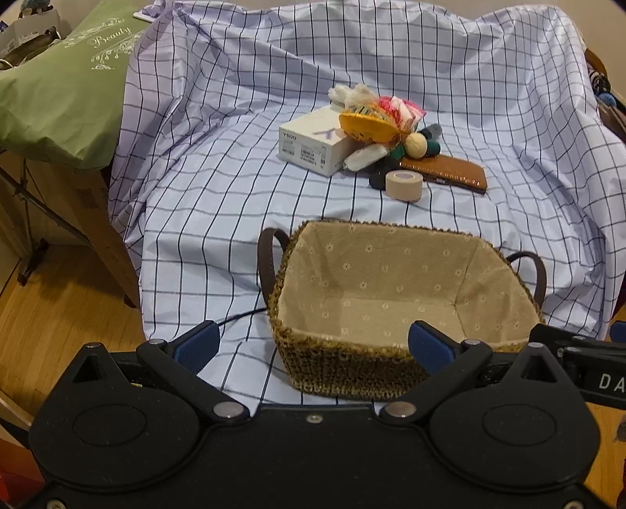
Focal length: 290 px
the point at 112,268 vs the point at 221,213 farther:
The point at 112,268.
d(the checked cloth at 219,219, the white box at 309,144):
0.158 m.
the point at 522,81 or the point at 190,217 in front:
The point at 190,217.
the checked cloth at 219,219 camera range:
0.354 m.
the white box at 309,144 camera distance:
0.383 m.
